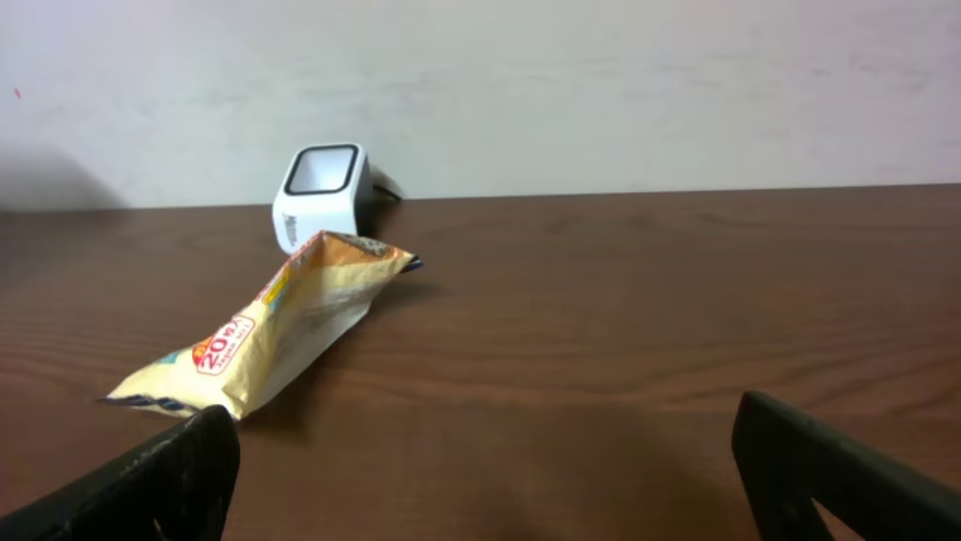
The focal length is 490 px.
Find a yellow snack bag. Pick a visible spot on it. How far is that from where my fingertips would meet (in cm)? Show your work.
Where the fingertips would meet: at (474, 447), depth ≈ 9.5 cm
Yellow snack bag: at (234, 368), depth ≈ 27.8 cm
Forward = object depth − fingertip depth = 27.8 − 9.5 = 18.3 cm
Right of the fingertips ≈ -13.8 cm
Down from the fingertips ≈ 2.3 cm
Distance = √(forward² + right² + down²) = √(18.3² + (-13.8)² + 2.3²) = 23.0 cm
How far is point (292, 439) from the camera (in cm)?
31.2
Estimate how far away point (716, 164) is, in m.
0.572
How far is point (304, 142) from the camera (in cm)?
61.5
